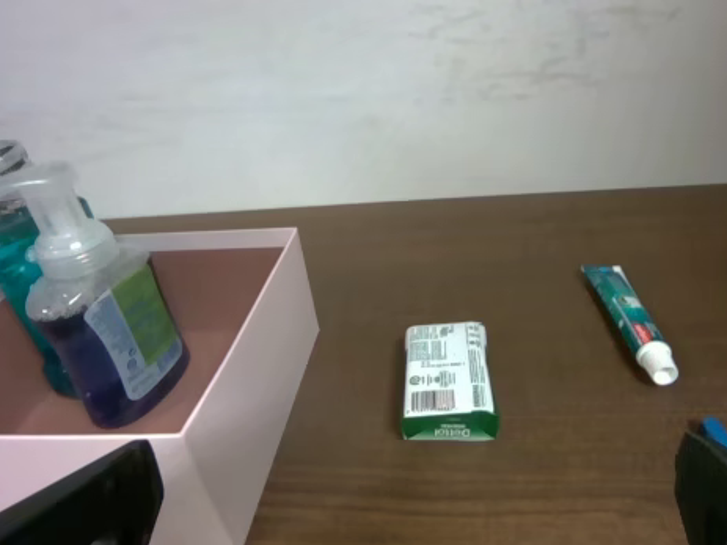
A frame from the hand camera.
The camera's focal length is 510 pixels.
**If motion from the blue mouthwash bottle at column 2, row 237's position to the teal toothpaste tube at column 605, row 275's position continued one more equal step, would it end up to the right or left of the teal toothpaste tube at column 605, row 275?
[A] left [B] right**
B

**Turn this photo 90° to the right: does the teal toothpaste tube at column 605, row 275 end up below or above the blue mouthwash bottle at column 2, row 237?
[A] below [B] above**
A

